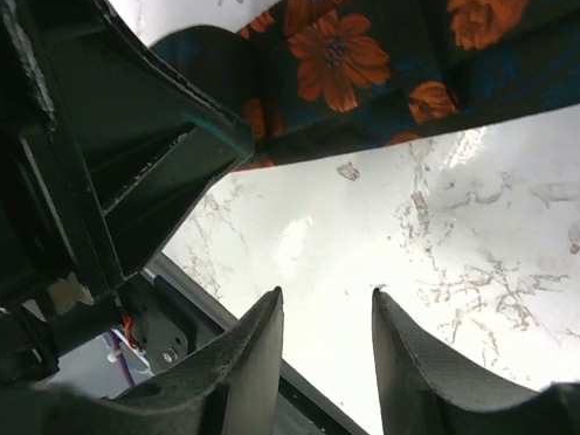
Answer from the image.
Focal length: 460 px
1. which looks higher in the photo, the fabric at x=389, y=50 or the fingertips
The fabric at x=389, y=50
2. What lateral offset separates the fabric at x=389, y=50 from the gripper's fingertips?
Right: 0.020 m
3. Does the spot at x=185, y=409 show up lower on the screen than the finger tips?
Yes
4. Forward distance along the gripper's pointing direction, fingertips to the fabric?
~0.055 m
